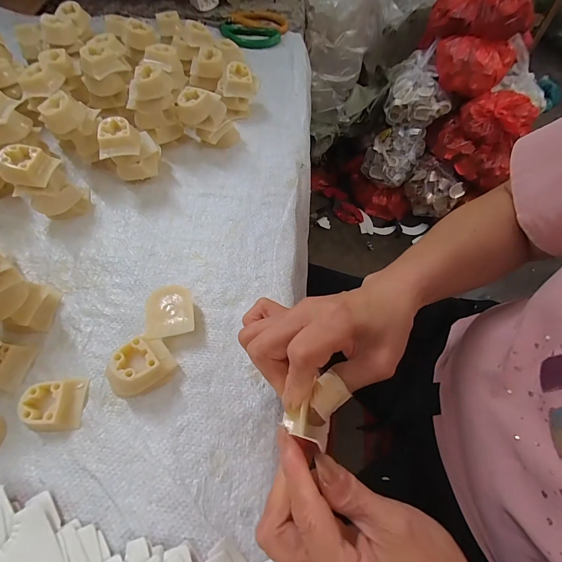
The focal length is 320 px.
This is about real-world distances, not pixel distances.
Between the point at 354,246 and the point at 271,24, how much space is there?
795 millimetres

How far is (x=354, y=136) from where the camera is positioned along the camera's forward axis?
121.5 cm

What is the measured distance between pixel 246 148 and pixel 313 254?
80.0cm

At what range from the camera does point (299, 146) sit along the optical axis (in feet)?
1.307

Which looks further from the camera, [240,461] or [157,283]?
[157,283]

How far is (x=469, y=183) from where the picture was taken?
107.7cm

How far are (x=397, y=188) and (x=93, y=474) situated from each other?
1215 millimetres

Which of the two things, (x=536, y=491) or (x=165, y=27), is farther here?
(x=165, y=27)

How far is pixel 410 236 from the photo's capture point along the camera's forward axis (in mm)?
1216

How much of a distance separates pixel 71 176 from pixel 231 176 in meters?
0.186

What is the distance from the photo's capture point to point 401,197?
48.10 inches

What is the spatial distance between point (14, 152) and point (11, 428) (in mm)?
242

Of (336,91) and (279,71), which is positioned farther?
(336,91)

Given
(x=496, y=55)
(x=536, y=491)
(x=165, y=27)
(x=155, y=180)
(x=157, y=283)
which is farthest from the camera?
(x=496, y=55)

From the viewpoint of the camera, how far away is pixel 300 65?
0.464 meters

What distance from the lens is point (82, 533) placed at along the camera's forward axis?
0.210 meters

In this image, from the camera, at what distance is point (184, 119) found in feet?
1.148

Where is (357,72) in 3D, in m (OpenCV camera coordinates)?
(0.246, -0.674, 1.028)

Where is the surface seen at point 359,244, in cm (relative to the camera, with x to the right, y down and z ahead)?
(29.8, -13.9, 119.8)

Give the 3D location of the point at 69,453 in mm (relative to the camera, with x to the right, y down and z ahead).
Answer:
(-157, 128, 235)

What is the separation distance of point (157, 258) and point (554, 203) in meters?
0.339

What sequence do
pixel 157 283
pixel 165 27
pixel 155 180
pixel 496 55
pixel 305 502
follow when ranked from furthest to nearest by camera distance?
pixel 496 55 > pixel 165 27 > pixel 155 180 > pixel 157 283 > pixel 305 502

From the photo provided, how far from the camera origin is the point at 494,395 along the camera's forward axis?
0.242 meters
